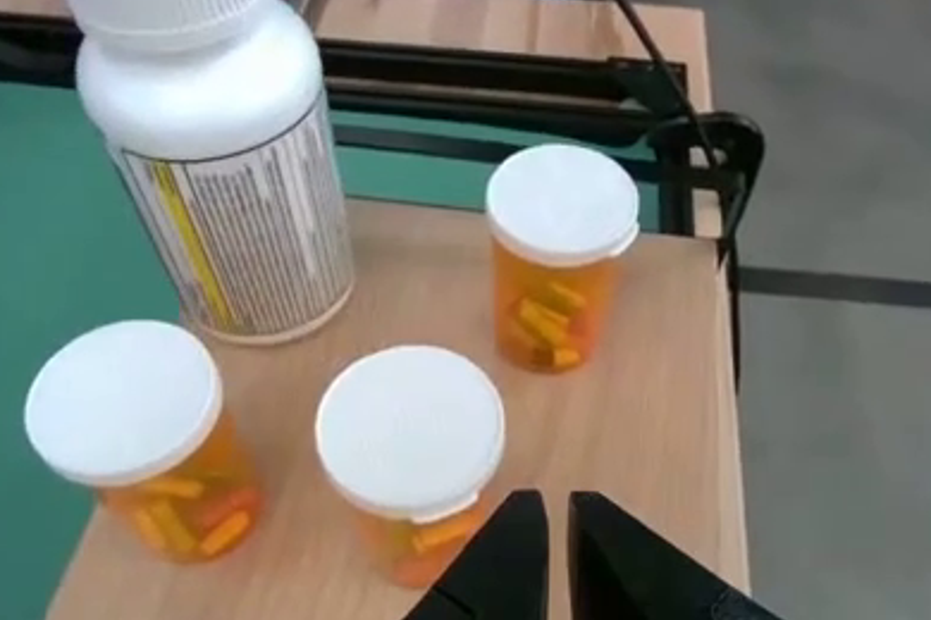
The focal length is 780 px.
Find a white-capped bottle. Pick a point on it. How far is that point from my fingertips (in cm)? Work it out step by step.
Where the fingertips would meet: pixel (576, 533), depth ~ 10.9 cm
White-capped bottle: pixel (199, 72), depth ~ 19.0 cm
Ahead = object depth - fingertip depth = 19.0 - 10.9 = 8.1 cm
Right of the fingertips ~ -8.5 cm
Down from the fingertips ~ -9.9 cm
Total distance = sqrt(ahead**2 + right**2 + down**2) = sqrt(8.1**2 + (-8.5)**2 + (-9.9)**2) = 15.4 cm
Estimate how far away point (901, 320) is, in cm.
159.2
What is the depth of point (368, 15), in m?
0.652
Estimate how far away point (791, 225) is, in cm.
173.4
